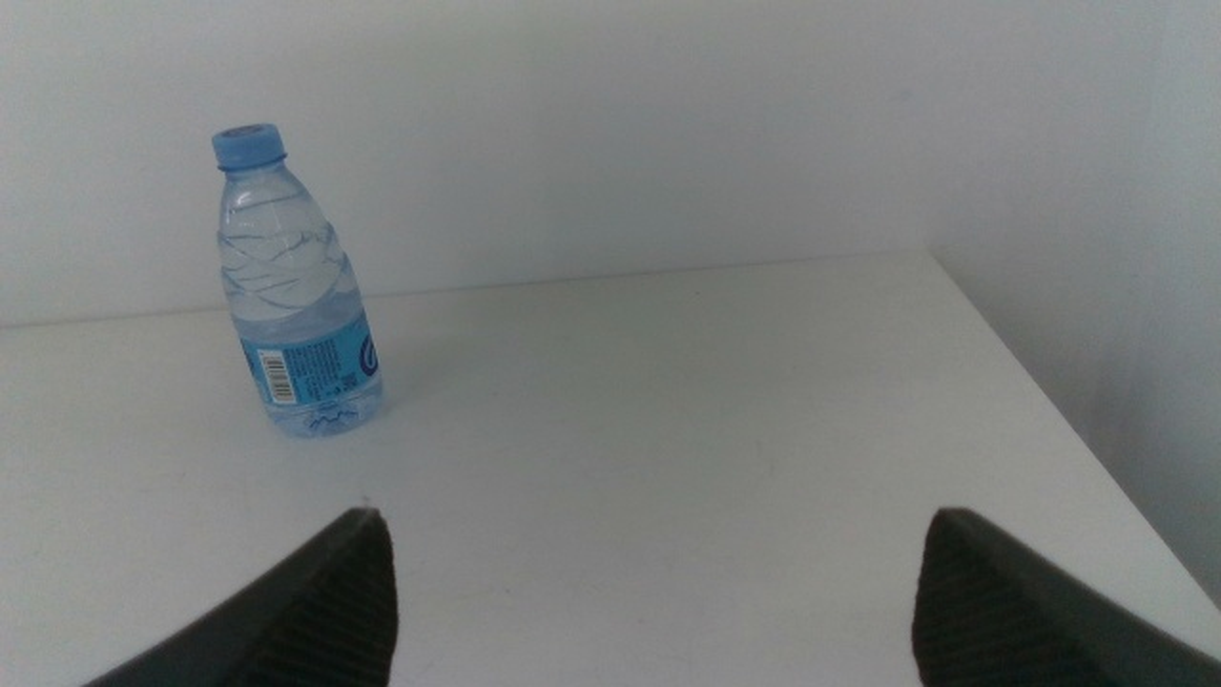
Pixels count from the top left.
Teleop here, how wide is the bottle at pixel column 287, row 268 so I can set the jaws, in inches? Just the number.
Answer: 2.5
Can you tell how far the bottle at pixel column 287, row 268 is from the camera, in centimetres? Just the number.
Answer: 43.9
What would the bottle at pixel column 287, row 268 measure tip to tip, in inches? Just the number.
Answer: 6.6
